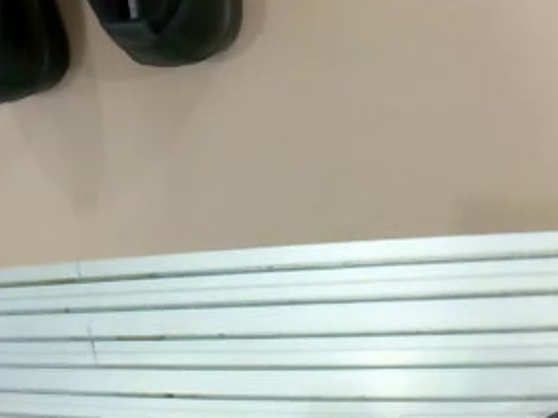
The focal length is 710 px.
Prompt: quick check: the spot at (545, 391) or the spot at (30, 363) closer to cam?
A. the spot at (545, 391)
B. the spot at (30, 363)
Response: A

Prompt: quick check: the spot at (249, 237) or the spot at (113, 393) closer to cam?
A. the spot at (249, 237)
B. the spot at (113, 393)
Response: A

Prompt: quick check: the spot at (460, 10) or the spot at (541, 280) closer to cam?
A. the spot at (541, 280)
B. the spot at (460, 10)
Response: B

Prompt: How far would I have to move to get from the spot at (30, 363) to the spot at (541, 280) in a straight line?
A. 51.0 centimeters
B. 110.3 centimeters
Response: A

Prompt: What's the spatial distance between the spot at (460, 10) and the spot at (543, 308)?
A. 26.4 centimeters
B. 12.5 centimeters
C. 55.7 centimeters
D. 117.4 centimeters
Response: A

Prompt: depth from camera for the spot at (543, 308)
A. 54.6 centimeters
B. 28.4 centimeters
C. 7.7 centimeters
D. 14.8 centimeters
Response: A

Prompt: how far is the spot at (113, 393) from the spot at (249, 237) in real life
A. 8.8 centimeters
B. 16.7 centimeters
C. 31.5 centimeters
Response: C

